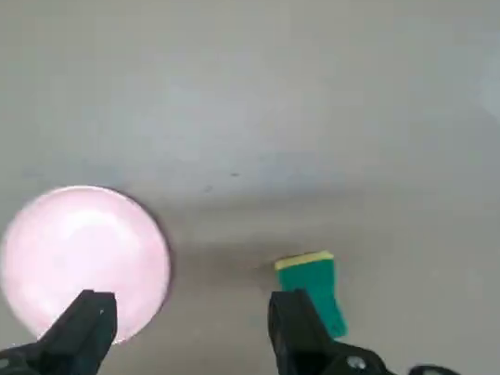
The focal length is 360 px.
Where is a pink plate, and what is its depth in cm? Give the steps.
Position in the image: (80, 238)
Edges: (0, 255), (169, 269)
Apparent size = sqrt((169 - 0)**2 + (269 - 255)**2) = 170 px
True size ~ 20.4 cm
Depth = focal length * true size / apparent size = 360 * 20.4 / 170 = 43.2 cm
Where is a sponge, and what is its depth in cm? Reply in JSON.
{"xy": [309, 272], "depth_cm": 42.8}
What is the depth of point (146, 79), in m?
0.439
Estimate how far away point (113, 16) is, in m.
0.433
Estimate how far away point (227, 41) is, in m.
0.436
